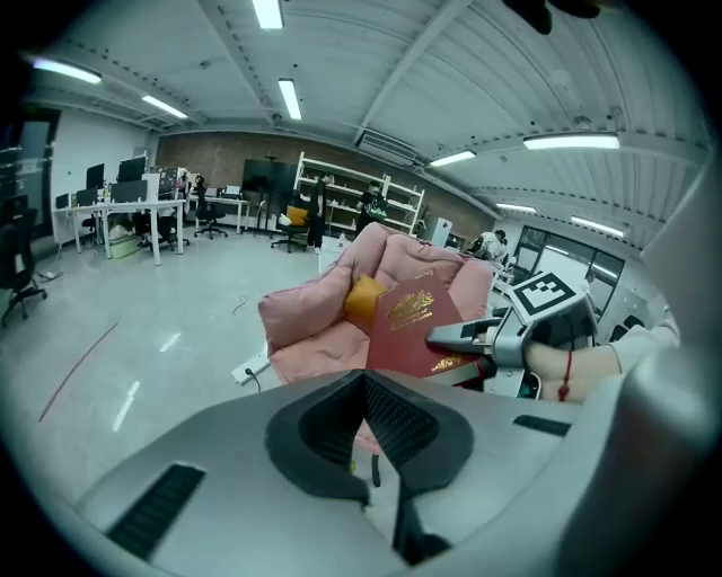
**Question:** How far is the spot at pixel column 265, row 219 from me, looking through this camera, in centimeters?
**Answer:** approx. 349.8 centimeters

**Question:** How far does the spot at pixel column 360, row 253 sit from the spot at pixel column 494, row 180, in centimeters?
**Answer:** approx. 469.4 centimeters

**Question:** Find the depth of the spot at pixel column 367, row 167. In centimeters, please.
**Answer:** approx. 364.0 centimeters

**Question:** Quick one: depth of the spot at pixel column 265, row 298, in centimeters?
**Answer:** approx. 44.9 centimeters

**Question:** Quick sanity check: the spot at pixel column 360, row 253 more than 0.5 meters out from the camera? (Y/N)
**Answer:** Y

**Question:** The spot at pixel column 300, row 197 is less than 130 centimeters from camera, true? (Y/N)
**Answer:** N

